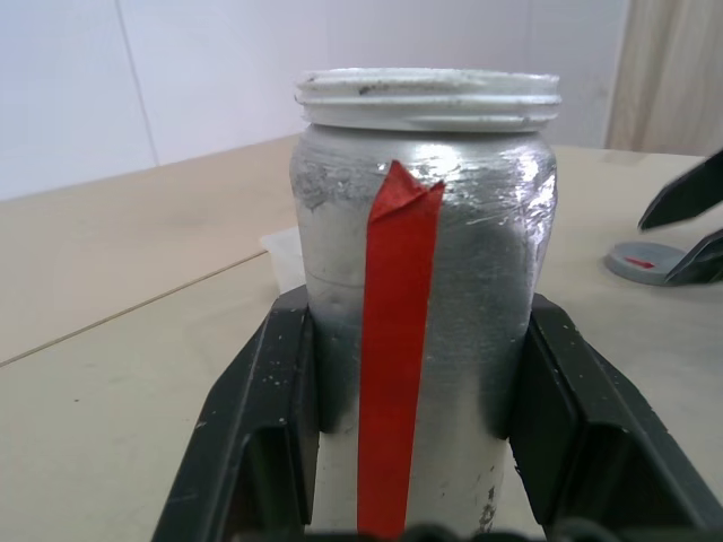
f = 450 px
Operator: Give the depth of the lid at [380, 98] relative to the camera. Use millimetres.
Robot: 60 millimetres.
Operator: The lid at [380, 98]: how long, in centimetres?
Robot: 4 centimetres.
